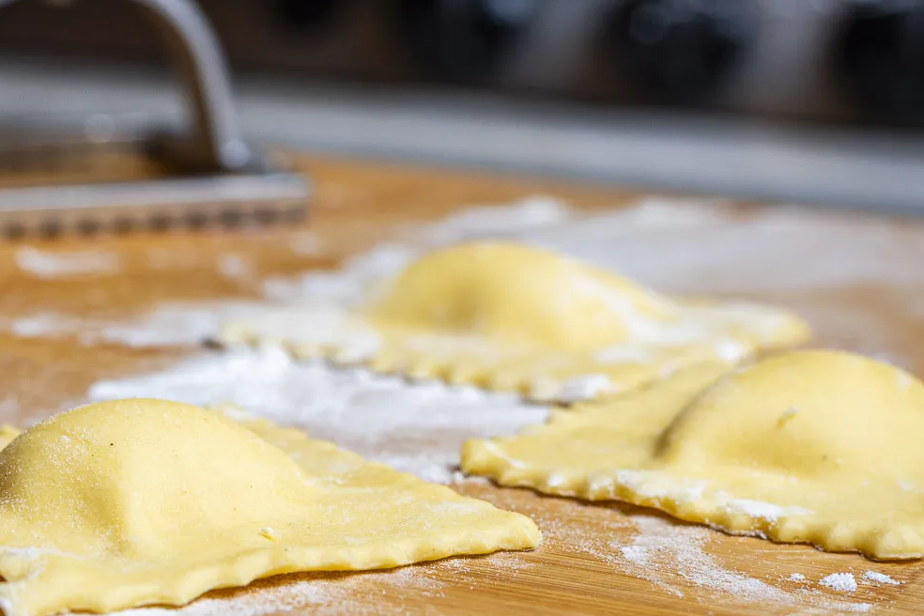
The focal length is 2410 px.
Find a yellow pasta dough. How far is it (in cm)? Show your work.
Pixel: (518, 327)
Opposite edges: (230, 322), (808, 331)
Span in the image = sqrt((808 - 230)^2 + (331 - 322)^2) = 578 px
Physical span ≈ 8.0 cm
Depth = focal length * physical span / span in the image = 2410 * 8.0 / 578 = 33.4 cm
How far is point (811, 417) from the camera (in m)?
0.271
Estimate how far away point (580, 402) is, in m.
0.304
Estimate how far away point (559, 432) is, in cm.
28.9
